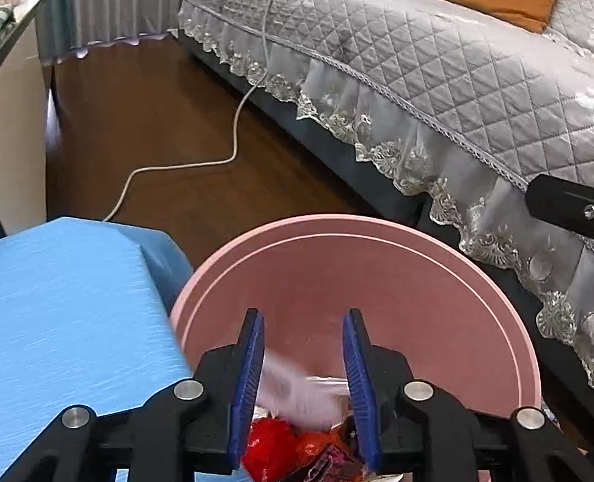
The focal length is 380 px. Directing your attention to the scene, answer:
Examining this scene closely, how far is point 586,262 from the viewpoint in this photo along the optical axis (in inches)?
13.47

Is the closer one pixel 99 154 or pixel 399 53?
pixel 399 53

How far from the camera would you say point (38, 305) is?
0.559 ft

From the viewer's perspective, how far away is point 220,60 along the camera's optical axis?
3.352ft

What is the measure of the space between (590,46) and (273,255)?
984 mm

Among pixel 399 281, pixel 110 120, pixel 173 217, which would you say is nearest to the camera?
pixel 399 281

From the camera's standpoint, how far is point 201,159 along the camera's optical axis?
849mm

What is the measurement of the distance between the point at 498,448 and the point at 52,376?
18.1cm

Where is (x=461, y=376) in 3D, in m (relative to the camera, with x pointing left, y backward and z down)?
(-0.140, -0.288, 0.118)

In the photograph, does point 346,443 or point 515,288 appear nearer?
point 346,443

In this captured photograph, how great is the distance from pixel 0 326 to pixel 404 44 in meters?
0.57

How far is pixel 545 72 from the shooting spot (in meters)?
0.34

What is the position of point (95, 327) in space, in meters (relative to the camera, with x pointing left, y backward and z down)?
(0.103, -0.169, 0.045)

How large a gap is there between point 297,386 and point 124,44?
6.349 ft

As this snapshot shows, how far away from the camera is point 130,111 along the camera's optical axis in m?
1.02

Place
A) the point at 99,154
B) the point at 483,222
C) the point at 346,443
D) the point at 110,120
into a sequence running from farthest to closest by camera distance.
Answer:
the point at 110,120 > the point at 99,154 > the point at 483,222 > the point at 346,443

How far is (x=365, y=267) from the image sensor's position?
0.33 metres

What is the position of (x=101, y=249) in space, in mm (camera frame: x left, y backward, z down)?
(119, -208, 6)

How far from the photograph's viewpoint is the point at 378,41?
1.716ft

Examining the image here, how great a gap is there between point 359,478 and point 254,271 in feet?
0.75

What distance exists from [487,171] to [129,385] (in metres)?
0.46

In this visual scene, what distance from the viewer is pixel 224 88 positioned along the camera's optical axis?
117.9 cm

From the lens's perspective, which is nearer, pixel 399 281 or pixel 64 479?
pixel 64 479
